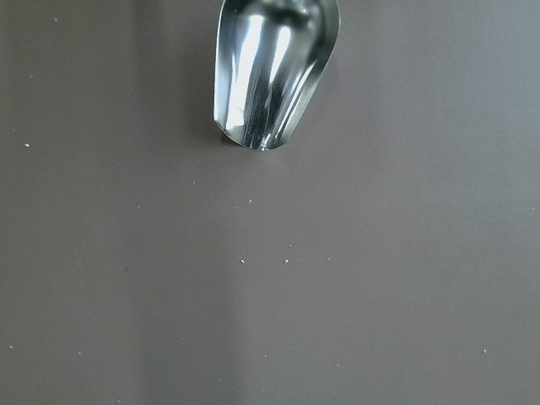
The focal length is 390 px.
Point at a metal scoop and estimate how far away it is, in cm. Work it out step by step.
Position in the image: (275, 68)
Edge pixels: (214, 73), (320, 76)
Apparent size = √((320 − 214)² + (76 − 73)²) = 106 px
Real size ≈ 8.8 cm
Distance from the camera = focal length × real size / apparent size = 390 × 8.8 / 106 = 32.4 cm
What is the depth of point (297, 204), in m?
0.351
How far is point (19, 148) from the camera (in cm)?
36.1
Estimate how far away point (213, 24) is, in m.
0.355
